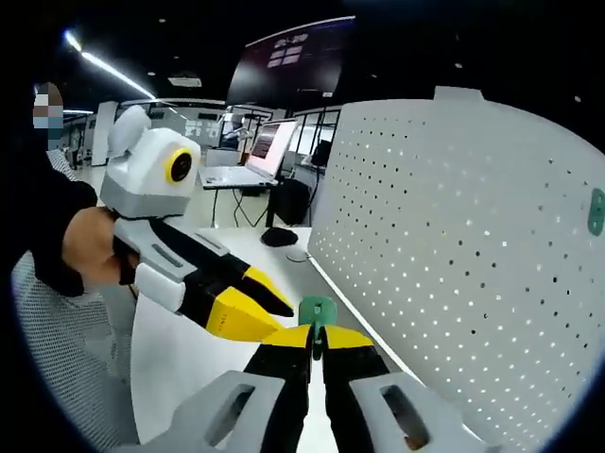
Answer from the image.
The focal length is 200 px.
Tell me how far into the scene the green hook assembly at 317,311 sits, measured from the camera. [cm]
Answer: 12.3
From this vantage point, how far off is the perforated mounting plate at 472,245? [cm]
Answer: 16.9
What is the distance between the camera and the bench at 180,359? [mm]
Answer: 172
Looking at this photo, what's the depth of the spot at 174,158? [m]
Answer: 0.102
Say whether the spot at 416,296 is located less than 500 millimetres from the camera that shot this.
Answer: Yes
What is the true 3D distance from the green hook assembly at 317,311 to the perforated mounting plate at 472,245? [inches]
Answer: 7.1
